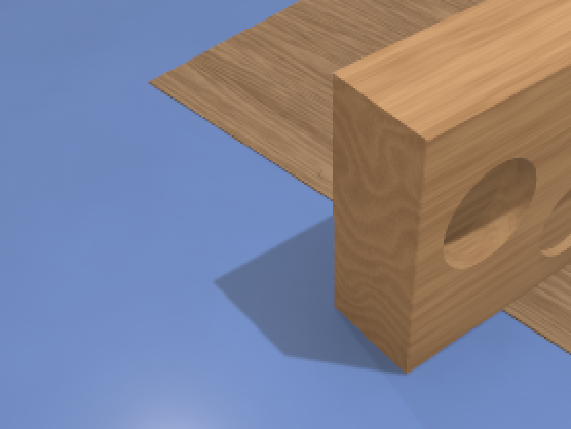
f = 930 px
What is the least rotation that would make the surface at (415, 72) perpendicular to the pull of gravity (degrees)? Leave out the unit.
0
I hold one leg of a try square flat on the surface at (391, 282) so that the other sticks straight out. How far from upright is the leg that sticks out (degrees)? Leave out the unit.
90
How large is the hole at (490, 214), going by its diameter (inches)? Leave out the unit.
1.7
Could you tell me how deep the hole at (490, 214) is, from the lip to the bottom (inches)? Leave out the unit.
0.5
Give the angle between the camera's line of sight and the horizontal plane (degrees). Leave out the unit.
43
